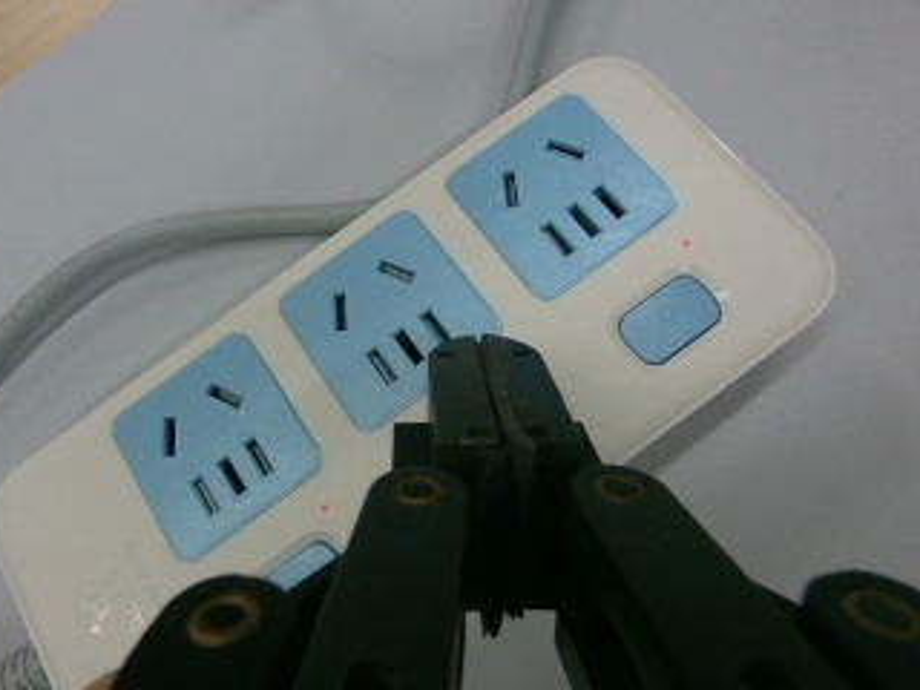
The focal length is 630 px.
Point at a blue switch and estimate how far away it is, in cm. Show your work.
Position in the image: (677, 314)
Endpoints: (631, 349), (709, 290)
Size in the image = sqrt((709 - 631)^2 + (349 - 290)^2) = 98 px
Physical size: about 1.8 cm
Distance = focal length * physical size / size in the image = 630 * 1.8 / 98 = 11.6 cm
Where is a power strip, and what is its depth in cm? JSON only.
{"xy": [590, 237], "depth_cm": 12.1}
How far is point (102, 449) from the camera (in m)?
0.125
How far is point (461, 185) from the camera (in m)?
0.128
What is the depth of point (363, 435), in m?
0.118
